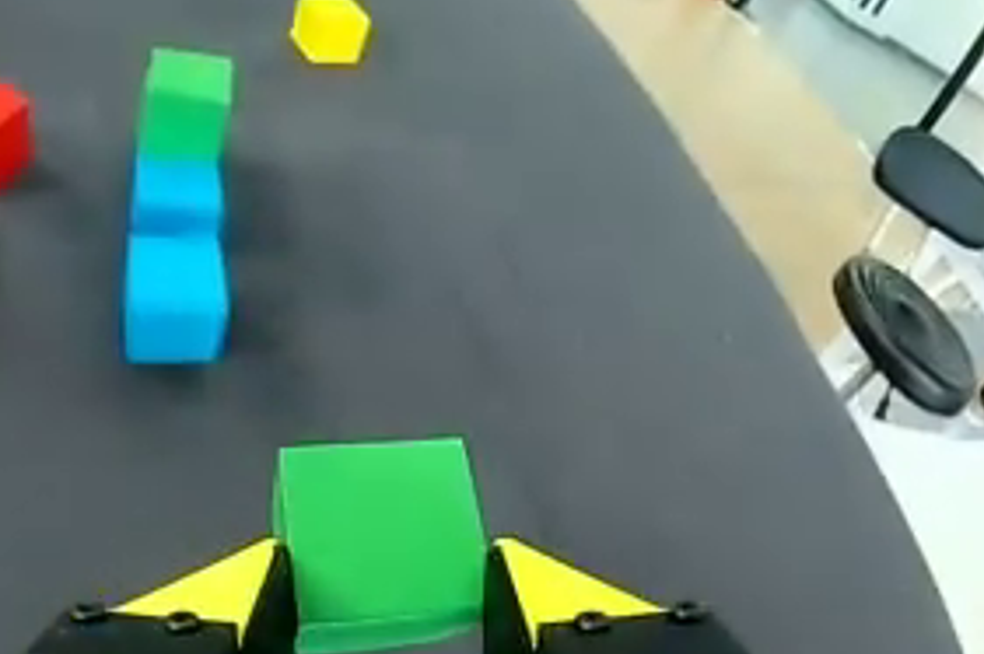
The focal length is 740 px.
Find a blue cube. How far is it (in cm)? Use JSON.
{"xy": [176, 274], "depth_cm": 22.3}
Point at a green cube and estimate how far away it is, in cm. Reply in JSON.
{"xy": [194, 82], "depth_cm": 24.5}
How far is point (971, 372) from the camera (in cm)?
96.5
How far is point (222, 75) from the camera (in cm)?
25.4
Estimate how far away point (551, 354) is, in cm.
29.9
